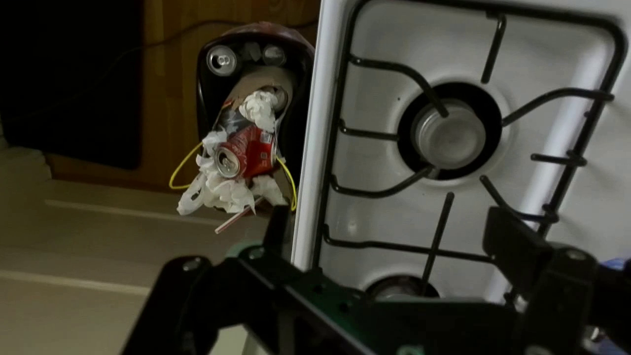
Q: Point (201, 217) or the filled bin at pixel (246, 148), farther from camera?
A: Point (201, 217).
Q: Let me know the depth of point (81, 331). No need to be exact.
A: 84 centimeters.
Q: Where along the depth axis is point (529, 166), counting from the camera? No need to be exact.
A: 36 centimeters.
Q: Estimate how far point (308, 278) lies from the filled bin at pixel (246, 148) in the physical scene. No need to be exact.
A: 53 centimeters.
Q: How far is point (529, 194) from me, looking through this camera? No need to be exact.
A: 37 centimeters.
